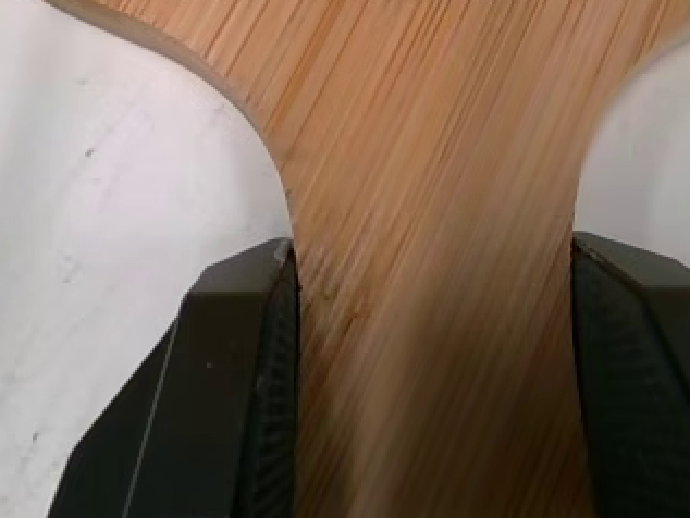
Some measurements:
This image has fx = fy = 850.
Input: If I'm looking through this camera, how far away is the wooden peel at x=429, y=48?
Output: approx. 99mm
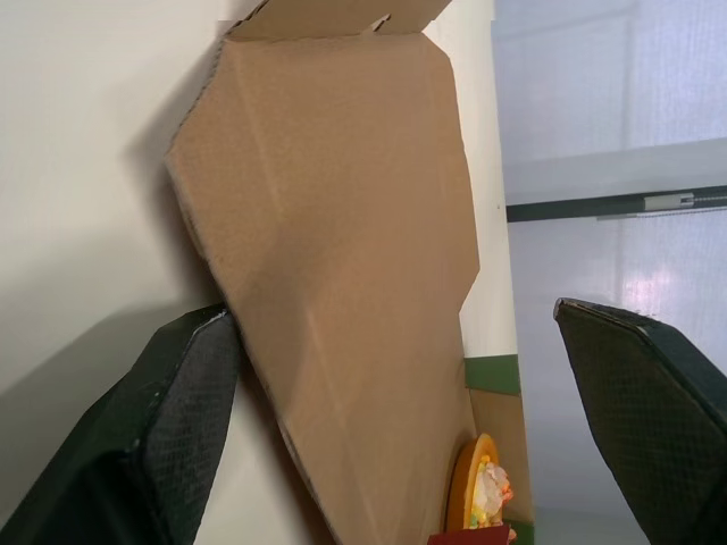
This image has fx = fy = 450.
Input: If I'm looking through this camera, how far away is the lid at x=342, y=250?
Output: approx. 144mm
